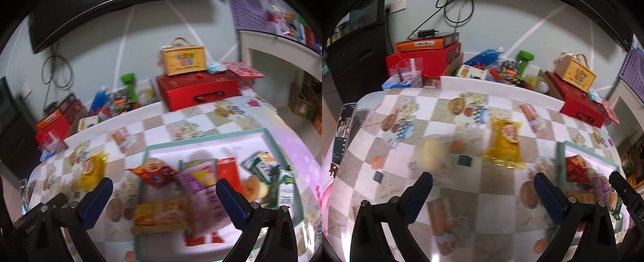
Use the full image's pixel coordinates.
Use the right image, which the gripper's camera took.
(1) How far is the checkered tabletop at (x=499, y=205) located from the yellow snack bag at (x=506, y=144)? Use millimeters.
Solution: 101 mm
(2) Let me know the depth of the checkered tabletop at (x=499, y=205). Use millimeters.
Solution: 177 mm
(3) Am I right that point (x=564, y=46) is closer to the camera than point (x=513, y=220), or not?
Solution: no
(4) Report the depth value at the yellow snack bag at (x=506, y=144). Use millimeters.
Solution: 196 mm
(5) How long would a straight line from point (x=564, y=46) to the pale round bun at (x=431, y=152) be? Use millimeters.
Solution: 725 mm
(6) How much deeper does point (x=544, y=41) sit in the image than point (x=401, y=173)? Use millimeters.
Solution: 227 mm
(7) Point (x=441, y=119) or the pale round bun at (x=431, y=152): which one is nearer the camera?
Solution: the pale round bun at (x=431, y=152)
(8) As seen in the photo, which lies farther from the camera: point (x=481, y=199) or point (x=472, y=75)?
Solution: point (x=472, y=75)
